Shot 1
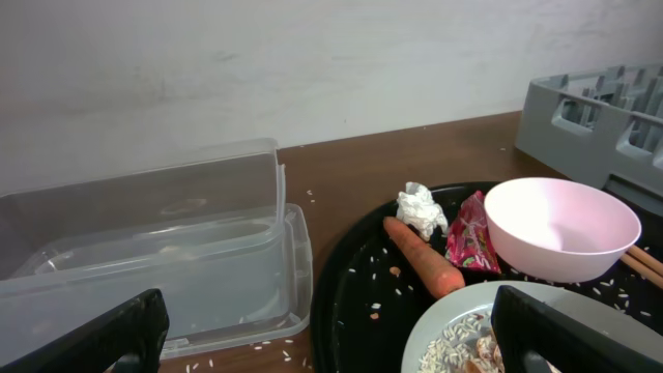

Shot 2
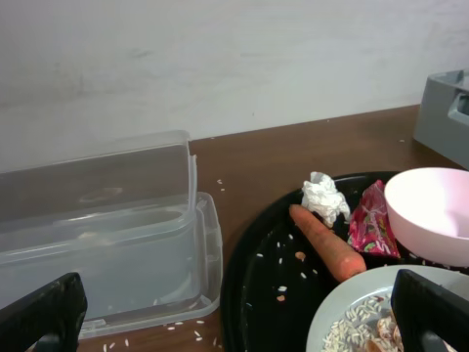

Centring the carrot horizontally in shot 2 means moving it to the left.
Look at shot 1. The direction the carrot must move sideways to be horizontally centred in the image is left.
